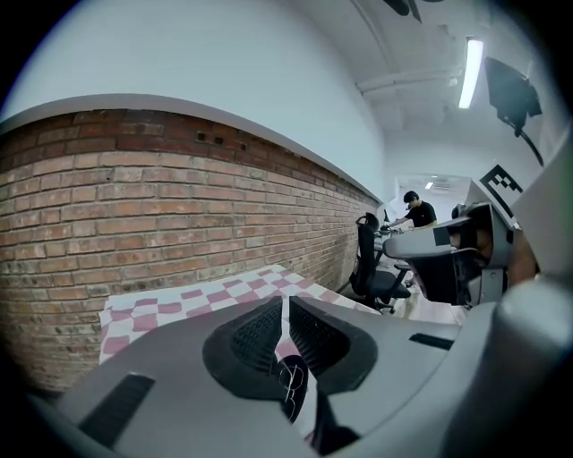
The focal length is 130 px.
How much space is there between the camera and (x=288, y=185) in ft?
2.586

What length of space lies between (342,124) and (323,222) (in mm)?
838

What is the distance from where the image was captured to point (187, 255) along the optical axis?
18.52 inches

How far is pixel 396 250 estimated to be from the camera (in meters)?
0.133

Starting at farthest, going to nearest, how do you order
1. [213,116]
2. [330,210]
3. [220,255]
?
1. [330,210]
2. [220,255]
3. [213,116]

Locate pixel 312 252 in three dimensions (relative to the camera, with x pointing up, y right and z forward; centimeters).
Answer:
(-18.2, 21.1, 107.0)

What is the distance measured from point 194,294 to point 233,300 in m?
0.159

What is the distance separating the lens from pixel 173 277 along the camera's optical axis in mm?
435

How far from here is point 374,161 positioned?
162.8cm

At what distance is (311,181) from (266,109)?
1.841 feet

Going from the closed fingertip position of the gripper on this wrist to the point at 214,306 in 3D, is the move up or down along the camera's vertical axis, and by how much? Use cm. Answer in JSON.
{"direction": "down", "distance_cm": 20.6}

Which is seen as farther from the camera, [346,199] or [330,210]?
[346,199]

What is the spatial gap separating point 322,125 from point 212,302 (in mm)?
1091

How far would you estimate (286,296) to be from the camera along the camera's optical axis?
1.625ft

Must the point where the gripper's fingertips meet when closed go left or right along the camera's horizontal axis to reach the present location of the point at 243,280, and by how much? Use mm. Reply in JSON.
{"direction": "left", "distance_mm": 209}

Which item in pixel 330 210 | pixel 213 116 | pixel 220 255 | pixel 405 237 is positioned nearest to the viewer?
pixel 405 237

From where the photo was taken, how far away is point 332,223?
4.038ft

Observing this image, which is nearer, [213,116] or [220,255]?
[213,116]

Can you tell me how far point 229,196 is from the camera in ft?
1.841

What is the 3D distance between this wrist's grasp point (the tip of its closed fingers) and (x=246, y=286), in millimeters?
498

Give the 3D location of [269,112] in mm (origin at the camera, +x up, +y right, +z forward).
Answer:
(504, -75, 466)

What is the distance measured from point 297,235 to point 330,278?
815 millimetres

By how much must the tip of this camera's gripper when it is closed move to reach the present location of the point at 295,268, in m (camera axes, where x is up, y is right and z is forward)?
(-0.222, 0.051, 0.832)

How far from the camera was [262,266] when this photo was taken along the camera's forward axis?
2.436 feet

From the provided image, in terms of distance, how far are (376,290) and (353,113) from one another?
171.9 centimetres

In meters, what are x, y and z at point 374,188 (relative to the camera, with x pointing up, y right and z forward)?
(0.619, 1.291, 1.740)

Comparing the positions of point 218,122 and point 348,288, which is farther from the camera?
point 348,288
